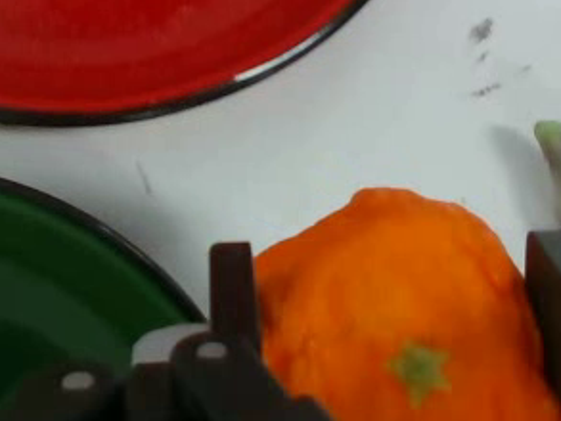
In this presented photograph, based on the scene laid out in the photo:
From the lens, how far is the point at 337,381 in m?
0.18

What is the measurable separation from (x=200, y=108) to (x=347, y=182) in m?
0.05

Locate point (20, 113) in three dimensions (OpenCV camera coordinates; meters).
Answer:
(-0.076, -0.028, 0.331)

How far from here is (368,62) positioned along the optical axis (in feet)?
1.24

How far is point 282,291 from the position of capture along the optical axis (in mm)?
184

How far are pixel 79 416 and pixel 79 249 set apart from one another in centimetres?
21.4

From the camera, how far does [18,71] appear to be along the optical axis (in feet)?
1.16

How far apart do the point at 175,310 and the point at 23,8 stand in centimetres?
10.9

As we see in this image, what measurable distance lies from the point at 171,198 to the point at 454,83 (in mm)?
99

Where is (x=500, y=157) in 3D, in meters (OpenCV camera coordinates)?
(0.070, -0.017, 0.376)

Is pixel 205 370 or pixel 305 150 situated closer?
pixel 205 370

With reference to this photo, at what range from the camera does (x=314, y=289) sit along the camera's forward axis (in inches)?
7.19

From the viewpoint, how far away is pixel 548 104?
0.38 m

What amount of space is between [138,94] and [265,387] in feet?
0.70

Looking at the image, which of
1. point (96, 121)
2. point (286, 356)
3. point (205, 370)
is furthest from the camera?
point (96, 121)

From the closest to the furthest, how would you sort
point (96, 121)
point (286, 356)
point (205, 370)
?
point (205, 370) → point (286, 356) → point (96, 121)

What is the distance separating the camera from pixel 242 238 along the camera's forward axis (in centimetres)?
36.4

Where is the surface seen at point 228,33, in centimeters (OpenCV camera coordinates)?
(-1.6, -5.6, 36.2)

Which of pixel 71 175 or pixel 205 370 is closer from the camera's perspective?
pixel 205 370

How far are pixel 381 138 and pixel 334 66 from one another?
0.03 meters

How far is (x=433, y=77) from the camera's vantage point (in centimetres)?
37.8

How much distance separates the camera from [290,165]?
369mm

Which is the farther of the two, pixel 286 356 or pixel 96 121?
pixel 96 121
